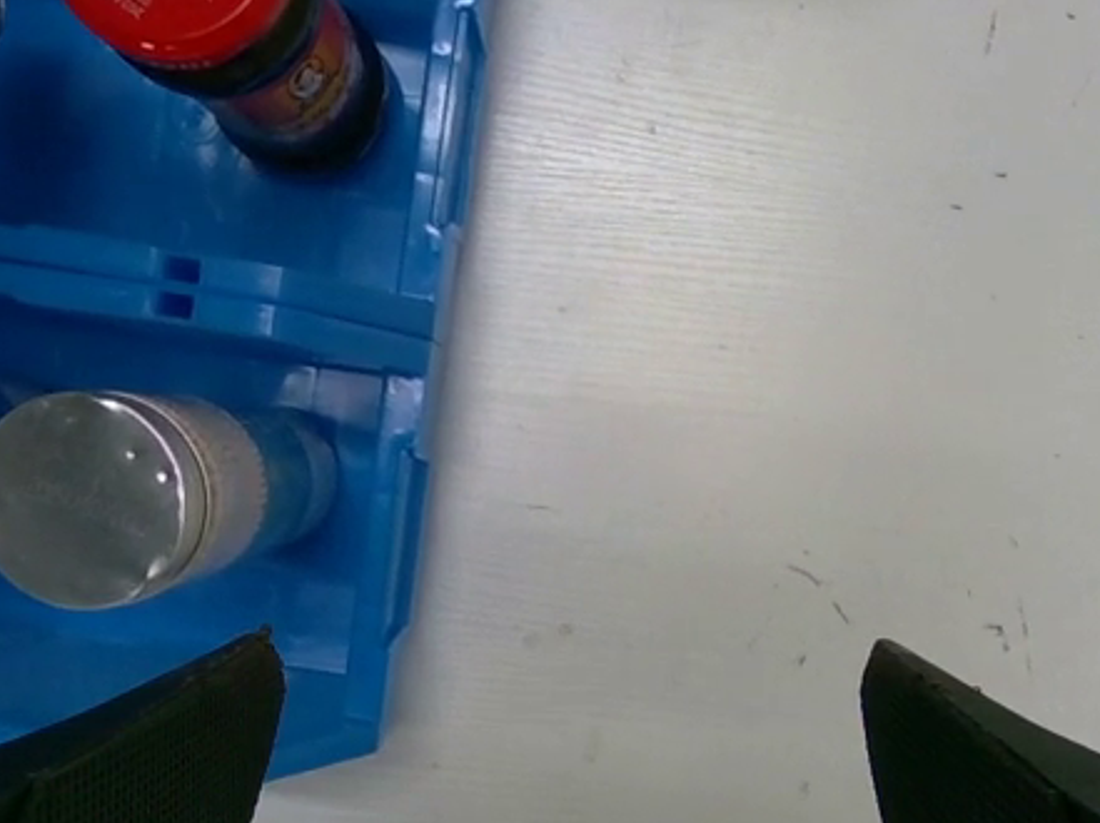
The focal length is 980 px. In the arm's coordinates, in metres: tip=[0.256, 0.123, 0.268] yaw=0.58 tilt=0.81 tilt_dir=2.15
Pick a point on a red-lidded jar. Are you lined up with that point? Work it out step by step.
Red-lidded jar: pixel (228, 21)
Where the gripper would land, going straight down: (595, 538)
Error right in the image: about -0.095 m
Error up in the image: about 0.146 m
Image right, in the arm's axes = (cos(yaw), sin(yaw)) = (cos(0.58), sin(0.58)) = (0.836, 0.548)
Image up, in the arm's axes = (-sin(yaw), cos(yaw)) = (-0.548, 0.836)
Move = error right * image right + error up * image up = -0.095 * (0.836, 0.548) + 0.146 * (-0.548, 0.836) = (-0.159, 0.070) m
Target = tip + move = (0.256, 0.123) + (-0.159, 0.070) = (0.097, 0.193) m
Length of the move = sqrt((-0.159)^2 + 0.070^2) = 0.174 m
Lined up (within 0.02 m)? 0.174 >= 0.02, so no
